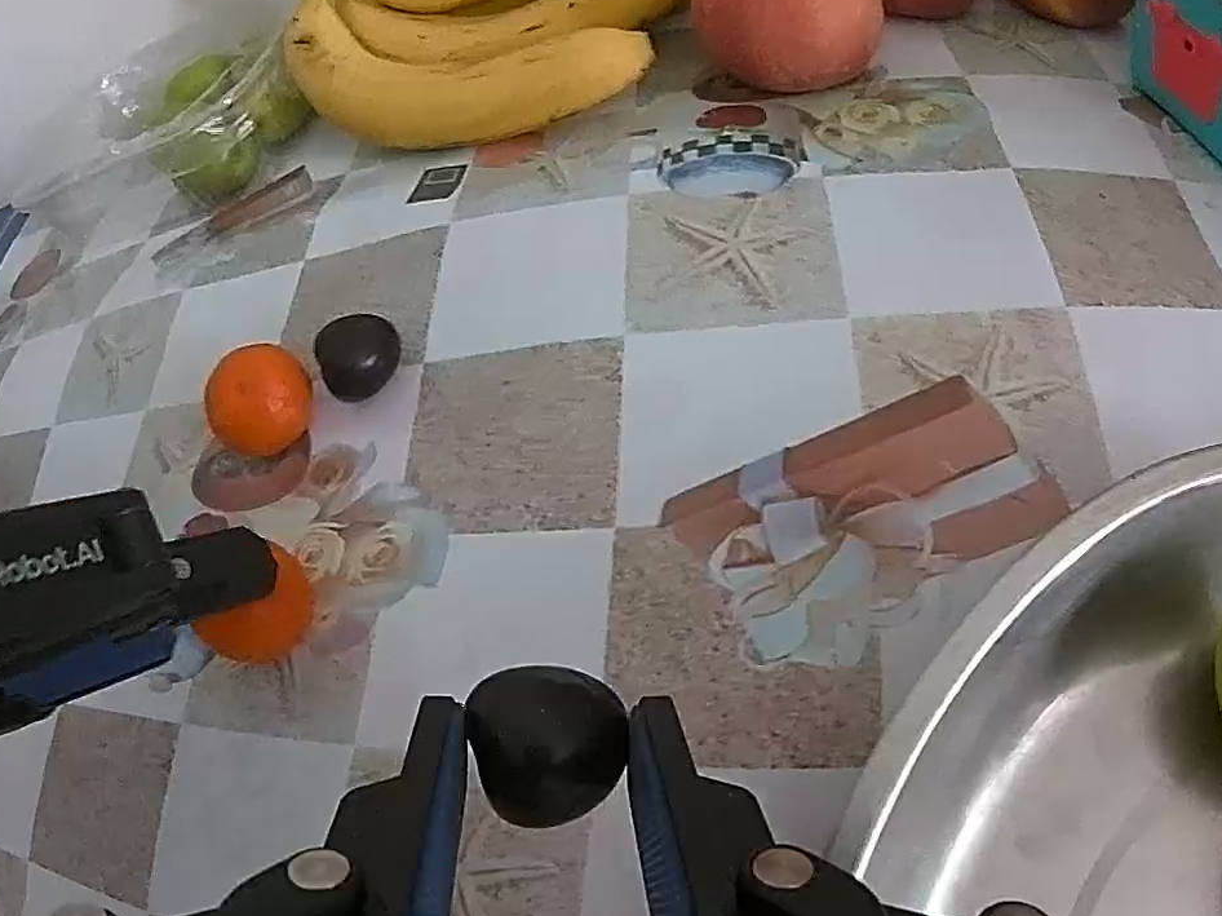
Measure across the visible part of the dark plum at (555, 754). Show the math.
Real span ≈ 2.6 cm
Opposite edges: (528, 665), (575, 820)
Apparent span = √((575 - 528)² + (820 - 665)²) = 162 px
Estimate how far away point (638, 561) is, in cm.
19.9
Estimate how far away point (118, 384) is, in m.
0.313
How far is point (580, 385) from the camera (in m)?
0.229
